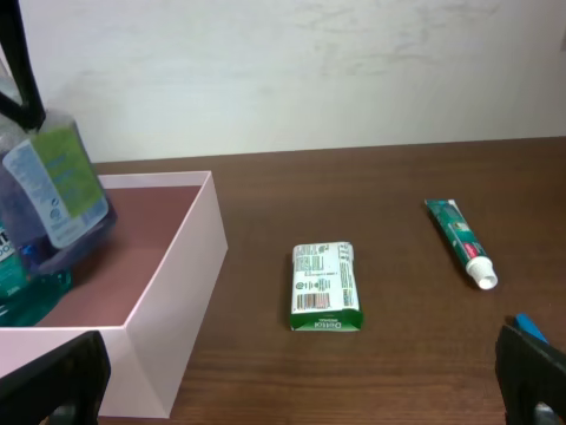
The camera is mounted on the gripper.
[INFO] side shift to align with the bottle at (28, 169) (cm; use signs: + is right): -18
[INFO] the teal toothpaste tube at (442, 207) from gripper fingertips (cm): 37
[INFO] the green soap packet at (324, 311) left or right of hand: right
[INFO] jaw tips to the bottle at (28, 169) forward along the tool axis (cm): 17
